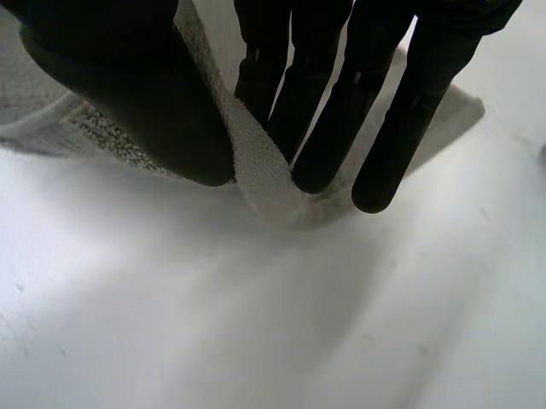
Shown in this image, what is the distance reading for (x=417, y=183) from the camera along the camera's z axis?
0.888 ft

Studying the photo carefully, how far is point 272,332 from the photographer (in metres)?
0.19

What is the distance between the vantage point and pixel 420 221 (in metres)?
0.25

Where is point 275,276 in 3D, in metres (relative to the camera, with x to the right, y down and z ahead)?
(0.003, 0.047, 0.212)

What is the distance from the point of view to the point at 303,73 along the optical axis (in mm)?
134

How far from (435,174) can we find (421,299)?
0.369 feet

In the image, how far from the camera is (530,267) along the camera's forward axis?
0.810 ft

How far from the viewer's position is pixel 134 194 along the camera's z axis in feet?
0.74

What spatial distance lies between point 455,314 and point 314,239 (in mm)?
104

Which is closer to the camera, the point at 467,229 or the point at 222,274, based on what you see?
the point at 222,274

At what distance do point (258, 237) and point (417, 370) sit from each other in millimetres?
124

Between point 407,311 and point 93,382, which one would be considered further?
point 407,311

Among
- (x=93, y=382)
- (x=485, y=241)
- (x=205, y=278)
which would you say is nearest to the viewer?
(x=93, y=382)

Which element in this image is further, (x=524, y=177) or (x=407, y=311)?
(x=524, y=177)

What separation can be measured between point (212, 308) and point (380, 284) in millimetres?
109

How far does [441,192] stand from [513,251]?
0.218 ft

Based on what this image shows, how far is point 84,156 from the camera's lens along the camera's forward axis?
23.4 centimetres

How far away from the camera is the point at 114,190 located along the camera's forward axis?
0.23m

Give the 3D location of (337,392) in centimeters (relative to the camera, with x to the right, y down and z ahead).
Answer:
(3.7, 10.5, 18.4)

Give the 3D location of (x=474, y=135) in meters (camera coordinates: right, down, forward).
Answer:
(0.191, -0.062, 0.312)

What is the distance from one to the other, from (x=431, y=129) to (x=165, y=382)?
0.29m

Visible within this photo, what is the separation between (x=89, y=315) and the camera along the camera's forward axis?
18.3 cm

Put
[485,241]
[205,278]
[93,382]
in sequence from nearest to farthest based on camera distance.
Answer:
1. [93,382]
2. [205,278]
3. [485,241]
